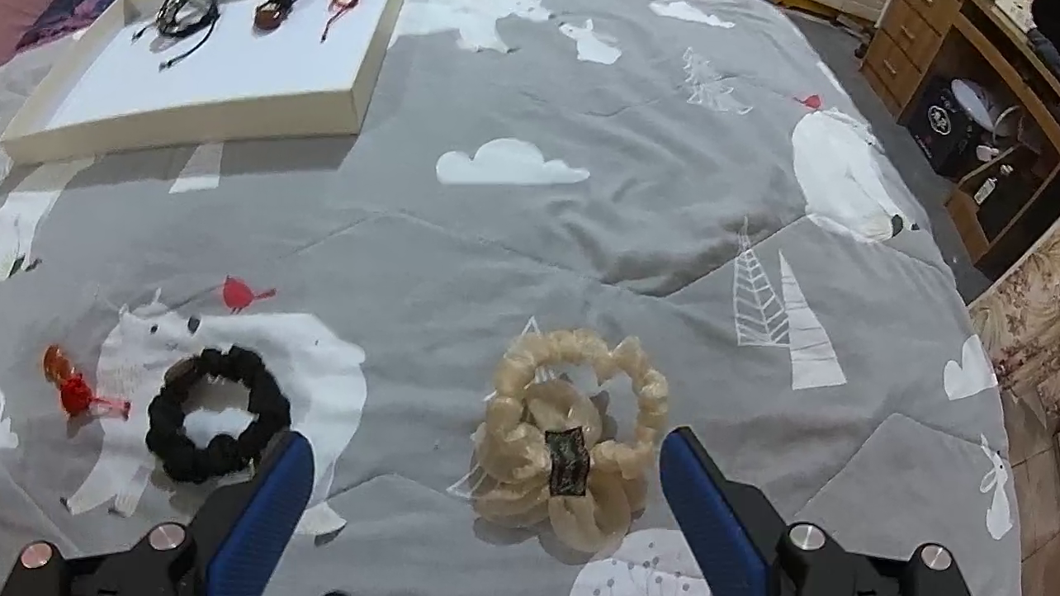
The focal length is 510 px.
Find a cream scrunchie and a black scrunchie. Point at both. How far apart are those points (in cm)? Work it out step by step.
Cream scrunchie: pixel (525, 408), depth ≈ 18.3 cm
Black scrunchie: pixel (195, 464), depth ≈ 17.3 cm
Difference across the image ≈ 13.4 cm
Depth difference = 18.3 − 17.3 = 1.0 cm
Distance = √(difference across the image² + depth difference²) = √(13.4² + 1.0²) = 13.4 cm
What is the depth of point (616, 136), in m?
0.288
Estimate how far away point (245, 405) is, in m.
0.200
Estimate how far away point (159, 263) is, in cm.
23.8
